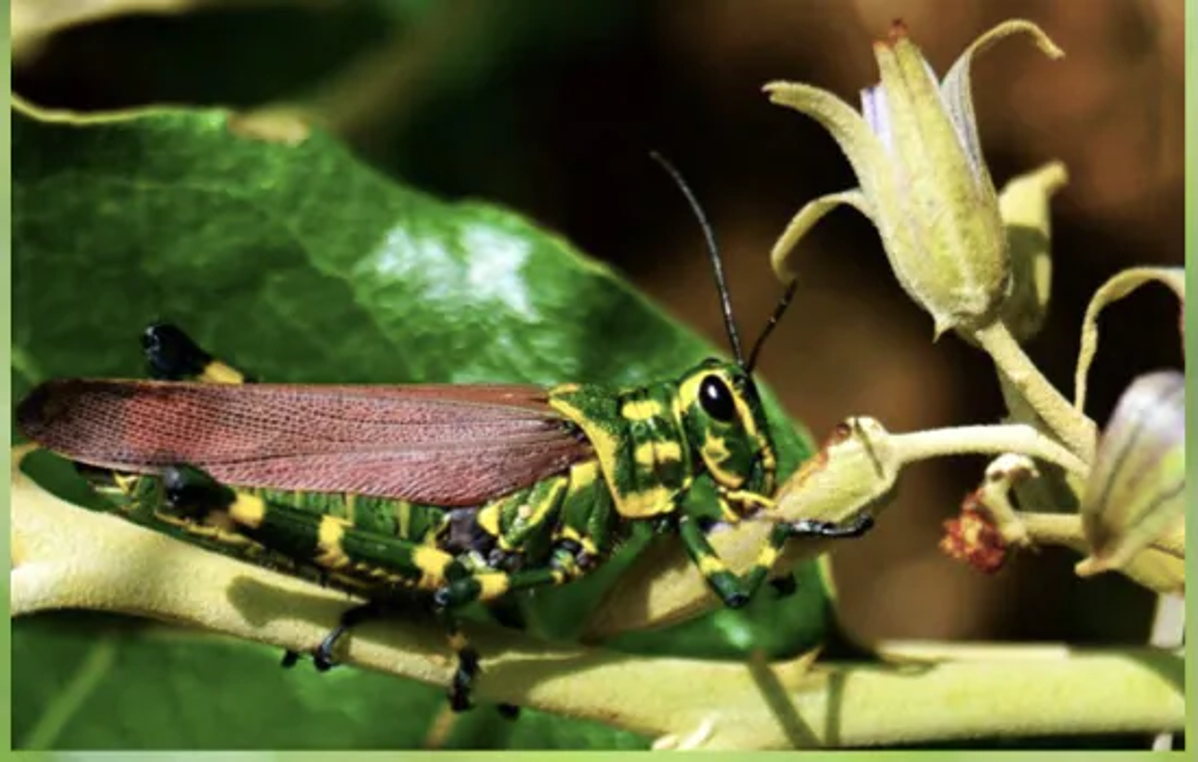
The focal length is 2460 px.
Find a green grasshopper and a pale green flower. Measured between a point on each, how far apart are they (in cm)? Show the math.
Green grasshopper: pixel (430, 471), depth: about 13.2 cm
Pale green flower: pixel (918, 179), depth: about 11.2 cm
Gap in the image plane: about 2.7 cm
Depth gap = 13.2 - 11.2 = 2.0 cm
Straight-line distance = sqrt(gap in the image plane^2 + depth gap^2) = sqrt(2.7^2 + 2.0^2) = 3.4 cm
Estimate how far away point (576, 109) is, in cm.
17.7
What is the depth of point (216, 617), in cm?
12.0
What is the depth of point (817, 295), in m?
0.18
